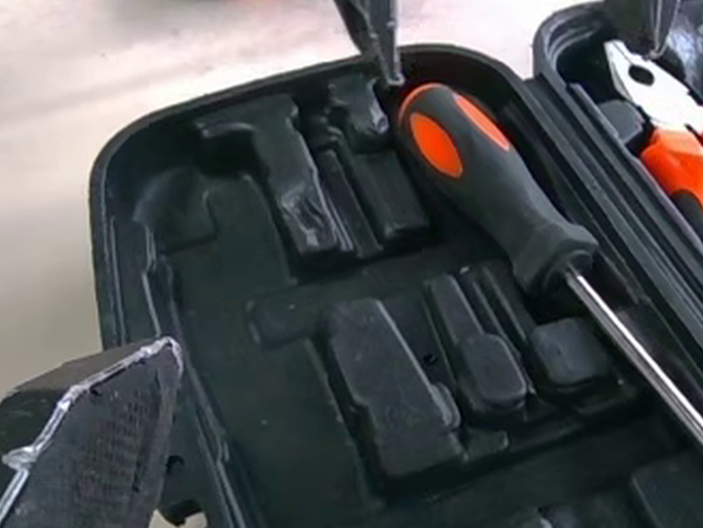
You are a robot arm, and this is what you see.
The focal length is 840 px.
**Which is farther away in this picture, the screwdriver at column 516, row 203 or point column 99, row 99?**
Point column 99, row 99.

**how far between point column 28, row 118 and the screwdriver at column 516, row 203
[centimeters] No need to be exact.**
~18 centimeters.

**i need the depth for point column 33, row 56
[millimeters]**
~331 millimeters.

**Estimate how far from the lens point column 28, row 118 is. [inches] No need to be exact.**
~12 inches.

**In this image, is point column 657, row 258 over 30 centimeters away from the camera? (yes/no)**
No.

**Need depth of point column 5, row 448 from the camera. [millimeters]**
~70 millimeters.

